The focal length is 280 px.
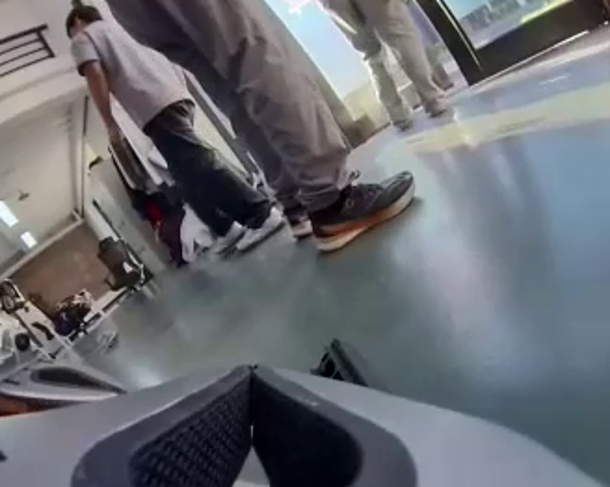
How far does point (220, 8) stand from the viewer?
48.5cm

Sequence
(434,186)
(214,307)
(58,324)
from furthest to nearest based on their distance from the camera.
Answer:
1. (58,324)
2. (214,307)
3. (434,186)

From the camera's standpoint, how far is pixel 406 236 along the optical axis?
545mm

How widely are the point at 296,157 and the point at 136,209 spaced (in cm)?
247.5

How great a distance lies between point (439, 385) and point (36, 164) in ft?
16.860

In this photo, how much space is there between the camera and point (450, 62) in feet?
4.341

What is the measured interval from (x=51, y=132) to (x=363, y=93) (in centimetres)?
405.1

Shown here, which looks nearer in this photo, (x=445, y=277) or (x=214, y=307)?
(x=445, y=277)

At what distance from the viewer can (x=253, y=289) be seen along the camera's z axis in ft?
2.568

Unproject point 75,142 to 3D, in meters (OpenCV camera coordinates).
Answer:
(-3.508, -1.577, 3.313)

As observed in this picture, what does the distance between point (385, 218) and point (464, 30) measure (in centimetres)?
118.5

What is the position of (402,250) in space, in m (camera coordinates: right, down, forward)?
(0.178, 0.012, 0.513)

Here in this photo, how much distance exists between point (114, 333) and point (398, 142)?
1.647 metres

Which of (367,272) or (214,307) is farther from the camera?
(214,307)

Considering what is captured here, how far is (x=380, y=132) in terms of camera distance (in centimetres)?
168.5

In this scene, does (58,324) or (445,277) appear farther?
(58,324)

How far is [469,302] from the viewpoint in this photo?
0.327 meters

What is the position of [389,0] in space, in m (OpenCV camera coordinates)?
(0.433, -1.100, 1.048)

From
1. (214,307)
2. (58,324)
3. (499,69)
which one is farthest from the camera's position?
(58,324)

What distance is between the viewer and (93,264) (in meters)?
5.382

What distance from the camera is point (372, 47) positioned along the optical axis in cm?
129.7

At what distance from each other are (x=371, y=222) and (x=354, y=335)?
0.315 m

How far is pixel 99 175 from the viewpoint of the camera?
8.597 ft
